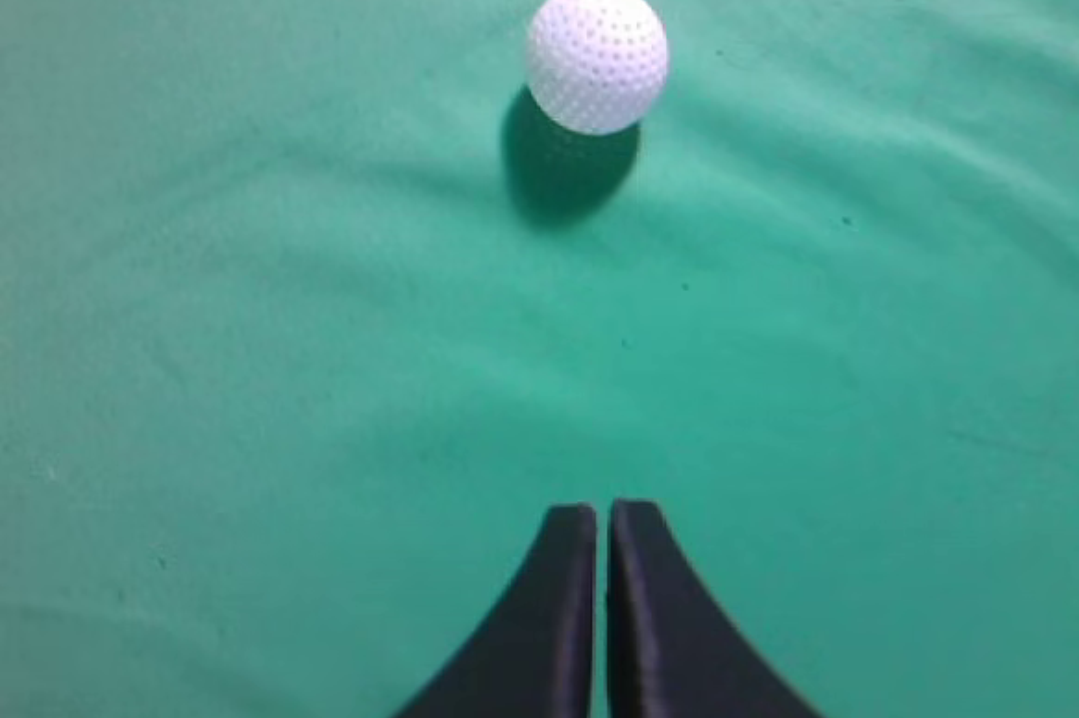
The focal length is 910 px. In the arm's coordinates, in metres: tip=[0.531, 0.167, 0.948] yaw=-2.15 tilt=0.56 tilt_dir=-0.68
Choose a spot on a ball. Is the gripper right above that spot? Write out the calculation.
Ball: pixel (598, 58)
Where the gripper would land: (570, 539)
Error right in the image ~ 0.004 m
Error up in the image ~ 0.124 m
Image right, in the arm's axes = (cos(yaw), sin(yaw)) = (cos(-2.15), sin(-2.15)) = (-0.547, -0.837)
Image up, in the arm's axes = (-sin(yaw), cos(yaw)) = (0.837, -0.547)
Move = error right * image right + error up * image up = 0.004 * (-0.547, -0.837) + 0.124 * (0.837, -0.547) = (0.102, -0.071) m
Target = tip + move = (0.531, 0.167) + (0.102, -0.071) = (0.633, 0.096) m
Length of the move = sqrt(0.102**2 + (-0.071)**2) = 0.124 m
Lined up (within 0.02 m)? 0.124 >= 0.02, so no
